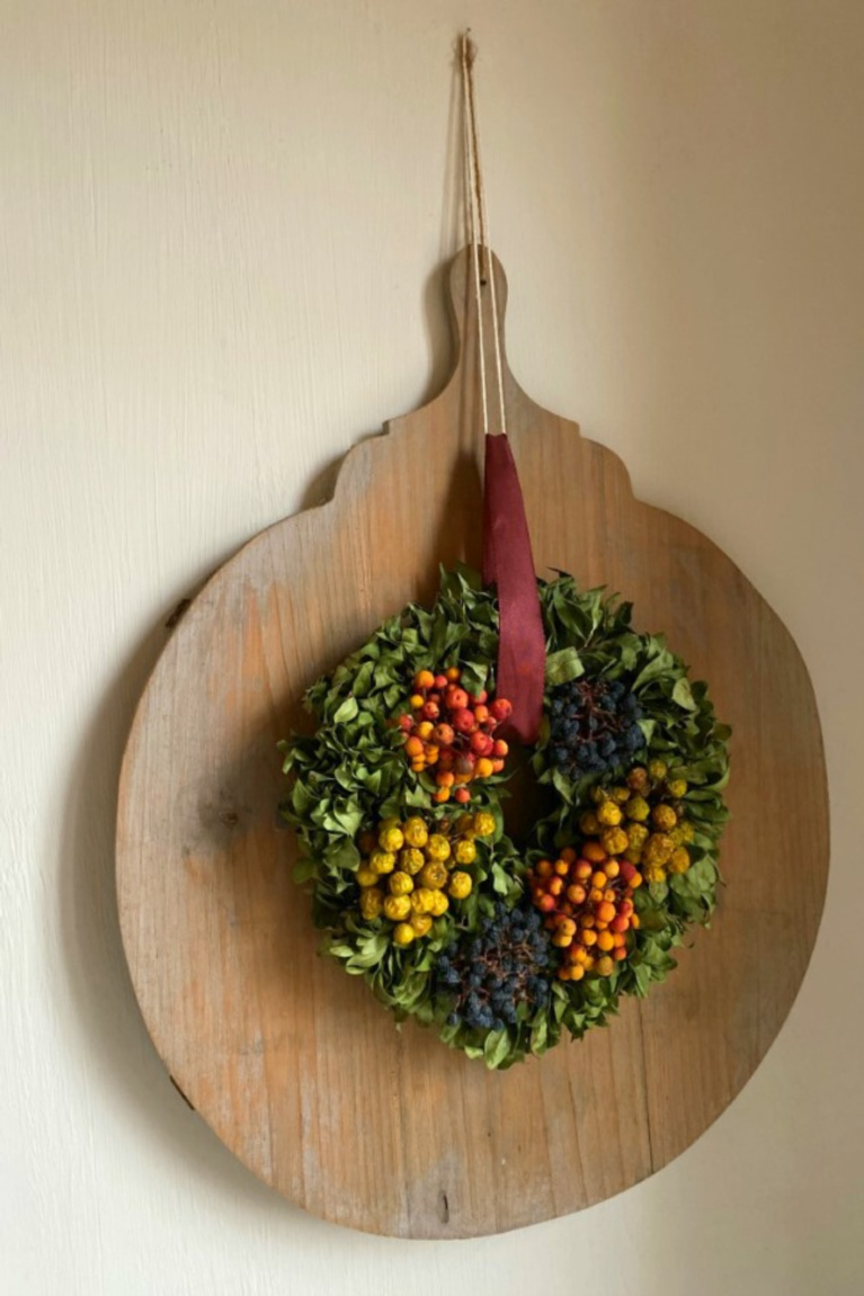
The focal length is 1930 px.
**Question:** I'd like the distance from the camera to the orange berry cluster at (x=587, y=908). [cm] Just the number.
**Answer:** 94.8

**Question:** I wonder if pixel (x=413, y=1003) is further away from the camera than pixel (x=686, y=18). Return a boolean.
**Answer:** false

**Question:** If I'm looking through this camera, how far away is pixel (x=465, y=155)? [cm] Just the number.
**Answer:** 104.4

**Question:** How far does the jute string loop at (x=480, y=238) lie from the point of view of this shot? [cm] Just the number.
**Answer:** 103.8

